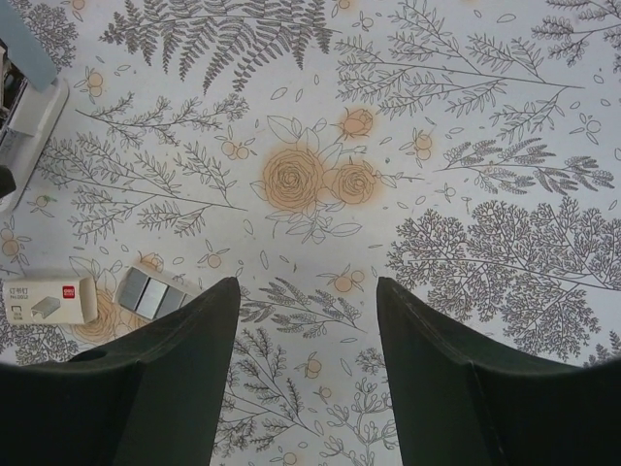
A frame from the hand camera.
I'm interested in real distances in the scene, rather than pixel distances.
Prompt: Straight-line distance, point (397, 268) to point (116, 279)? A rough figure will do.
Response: 19 cm

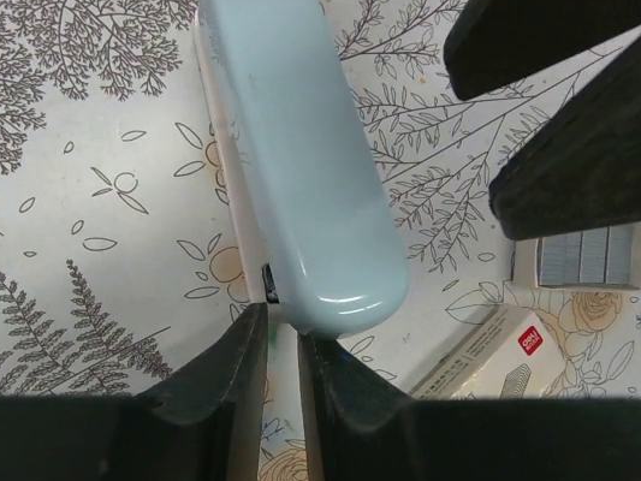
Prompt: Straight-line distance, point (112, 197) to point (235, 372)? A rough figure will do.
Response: 8 cm

